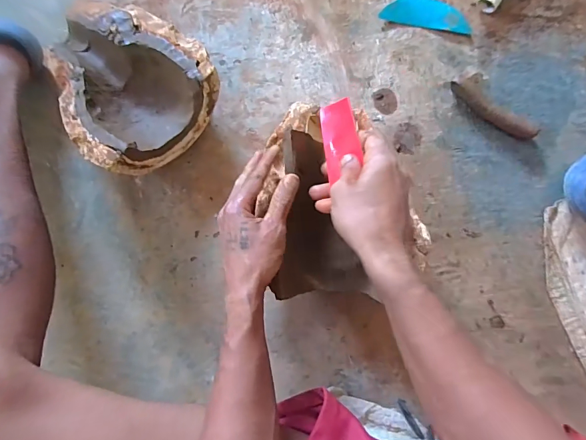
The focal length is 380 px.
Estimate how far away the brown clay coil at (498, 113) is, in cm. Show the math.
Opposite edges: (450, 82), (533, 139)
Physical size ≈ 12.9 cm
Apparent size = √((533 - 450)² + (139 - 82)²) = 101 px
Distance = focal length · physical size / apparent size = 380 · 12.9 / 101 = 48.5 cm
